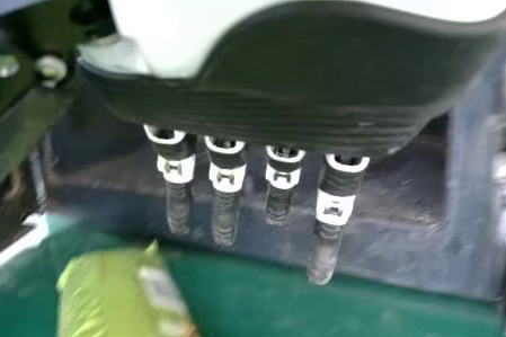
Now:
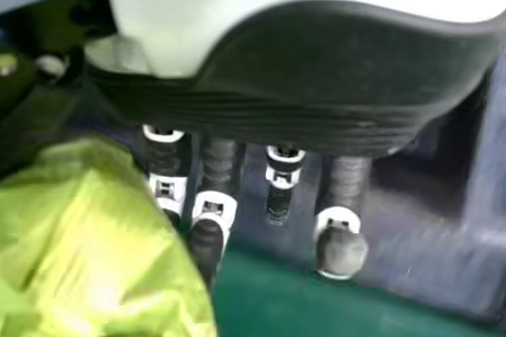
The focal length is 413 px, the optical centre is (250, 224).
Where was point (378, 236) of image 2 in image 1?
[369, 238]
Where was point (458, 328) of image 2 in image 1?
[457, 316]
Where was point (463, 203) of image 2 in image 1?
[446, 200]
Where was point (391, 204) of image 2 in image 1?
[378, 209]
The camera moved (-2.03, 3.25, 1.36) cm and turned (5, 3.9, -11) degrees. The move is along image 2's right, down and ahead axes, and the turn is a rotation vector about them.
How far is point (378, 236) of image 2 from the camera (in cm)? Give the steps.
In image 1: (369, 238)
Lens distortion: small
Without the rotation = (369, 238) rotated by (-5, -3.9, 11) degrees = (332, 293)
Shift in y = 293 - 236 = 57 px
Pixels from centre = 293 - 224 = 69 px
Depth = (focal length * move down - pixels from centre * move ahead) / shift = (413 * 3.25 - 69 * 1.36) / 57 = (1342.25 - 93.84) / 57 = 1248.41 / 57 = 21.9 cm
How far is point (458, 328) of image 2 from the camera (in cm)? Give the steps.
In image 1: (457, 316)
Lens distortion: too large to triangulate
Depth by eye ~ 18.5 cm
